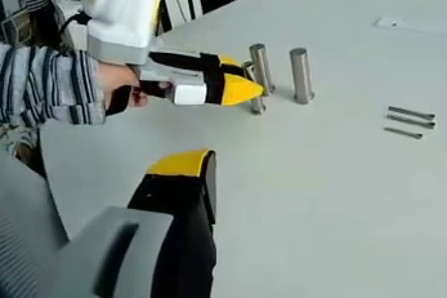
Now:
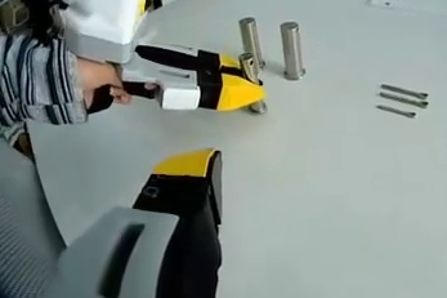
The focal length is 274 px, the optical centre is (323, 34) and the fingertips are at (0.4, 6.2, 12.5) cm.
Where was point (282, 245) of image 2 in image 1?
[287, 258]
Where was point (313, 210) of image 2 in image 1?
[320, 227]
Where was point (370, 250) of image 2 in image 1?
[375, 265]
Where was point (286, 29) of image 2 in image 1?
[295, 54]
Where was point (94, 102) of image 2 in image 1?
[112, 104]
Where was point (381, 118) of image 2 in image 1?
[388, 139]
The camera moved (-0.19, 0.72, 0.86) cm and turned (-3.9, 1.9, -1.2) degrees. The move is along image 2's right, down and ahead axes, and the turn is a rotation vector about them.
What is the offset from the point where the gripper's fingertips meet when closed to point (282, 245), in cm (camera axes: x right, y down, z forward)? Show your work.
Match in image 1: (287, 258)
Lens distortion: too large to triangulate
Depth by eye ≈ 14.0 cm
Right of the camera ≈ -2.7 cm
Down from the camera ≈ 14.0 cm
From the fingertips = (right, down, depth) − fingertips = (-2.7, 14.0, 14.0) − (0.4, 6.2, 12.5) = (-3.1, 7.8, 1.5) cm
Between the fingers? no
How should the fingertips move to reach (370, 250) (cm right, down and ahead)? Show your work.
Match in image 1: (375, 265)
Lens distortion: too large to triangulate
Depth by eye ≈ 13.5 cm
Right of the camera ≈ 3.1 cm
Down from the camera ≈ 14.1 cm
From the fingertips = (right, down, depth) − fingertips = (3.1, 14.1, 13.5) − (0.4, 6.2, 12.5) = (2.7, 7.9, 1.0) cm
Between the fingers? no
